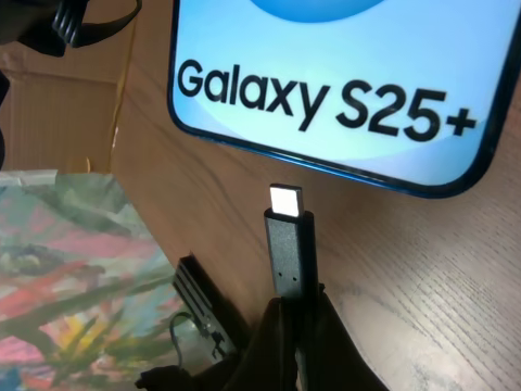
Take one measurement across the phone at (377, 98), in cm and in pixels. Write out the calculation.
Physical span ≈ 7.3 cm
Edge pixels: (168, 98), (510, 98)
Apparent span = 510 - 168 = 342 px
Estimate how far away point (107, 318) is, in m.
1.105
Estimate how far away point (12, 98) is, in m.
0.593
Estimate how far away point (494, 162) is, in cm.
26.4
